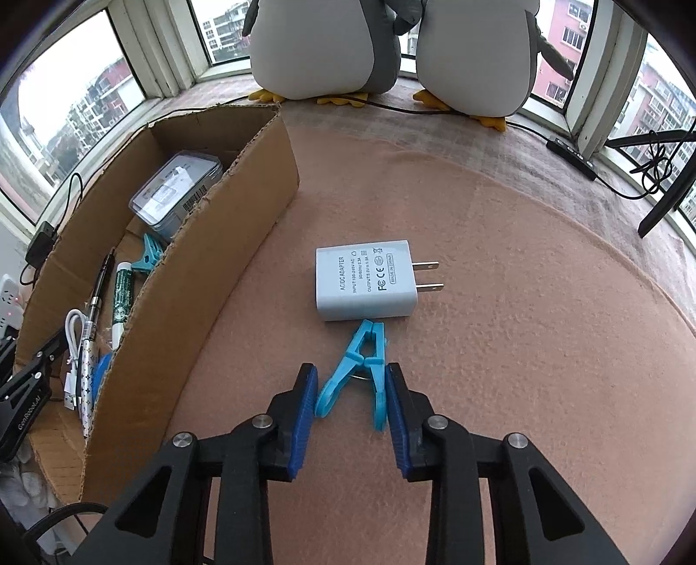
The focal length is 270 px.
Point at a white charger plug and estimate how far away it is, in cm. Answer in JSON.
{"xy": [363, 281], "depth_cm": 12.4}
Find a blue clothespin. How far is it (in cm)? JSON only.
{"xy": [353, 361], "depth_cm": 12.0}
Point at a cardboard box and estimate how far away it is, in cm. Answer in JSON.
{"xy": [179, 300], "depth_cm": 10.3}
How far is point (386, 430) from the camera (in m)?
0.118
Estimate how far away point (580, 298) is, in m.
0.134
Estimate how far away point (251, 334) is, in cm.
14.1
